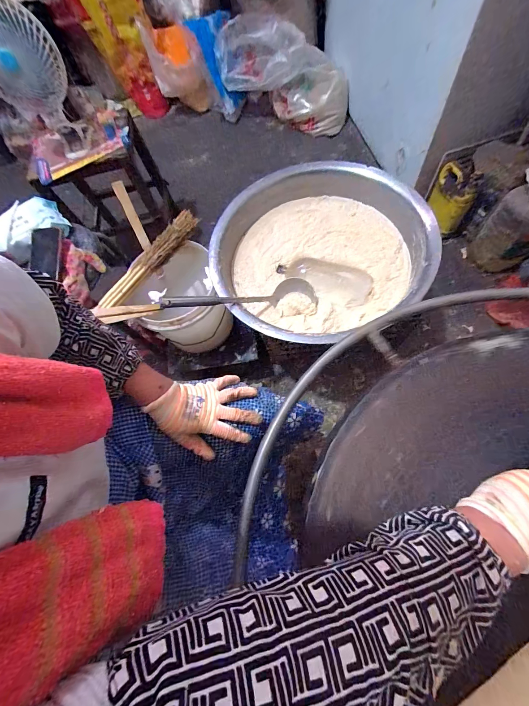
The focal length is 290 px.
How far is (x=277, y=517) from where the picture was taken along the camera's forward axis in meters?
0.580

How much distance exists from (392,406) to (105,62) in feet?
7.431

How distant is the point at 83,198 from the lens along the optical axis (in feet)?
4.125

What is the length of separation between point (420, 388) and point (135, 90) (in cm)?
218.0

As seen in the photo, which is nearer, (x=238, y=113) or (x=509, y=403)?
(x=509, y=403)

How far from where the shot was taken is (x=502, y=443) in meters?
0.364

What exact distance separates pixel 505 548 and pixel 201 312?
640 millimetres

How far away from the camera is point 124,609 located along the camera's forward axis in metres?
0.211

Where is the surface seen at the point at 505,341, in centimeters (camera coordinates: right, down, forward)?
(33.7, -1.6, 40.5)

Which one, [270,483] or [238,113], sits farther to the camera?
[238,113]

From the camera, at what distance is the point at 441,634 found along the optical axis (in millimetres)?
209

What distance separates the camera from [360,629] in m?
0.198

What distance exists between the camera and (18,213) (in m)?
0.696

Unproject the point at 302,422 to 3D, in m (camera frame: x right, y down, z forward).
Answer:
(0.068, 0.125, 0.519)

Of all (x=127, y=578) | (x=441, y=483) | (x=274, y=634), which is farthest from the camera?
(x=441, y=483)

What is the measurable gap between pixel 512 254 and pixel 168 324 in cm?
111.0

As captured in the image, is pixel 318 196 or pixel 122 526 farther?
pixel 318 196

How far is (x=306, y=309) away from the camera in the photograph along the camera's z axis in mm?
726

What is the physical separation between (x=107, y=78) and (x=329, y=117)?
52.07 inches

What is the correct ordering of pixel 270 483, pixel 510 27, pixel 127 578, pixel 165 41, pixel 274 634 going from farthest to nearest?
pixel 165 41 > pixel 510 27 > pixel 270 483 > pixel 127 578 > pixel 274 634

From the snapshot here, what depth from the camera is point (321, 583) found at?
0.225 m

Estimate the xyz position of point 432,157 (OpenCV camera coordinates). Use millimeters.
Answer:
(598, -696, 1030)

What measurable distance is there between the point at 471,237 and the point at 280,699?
1276mm
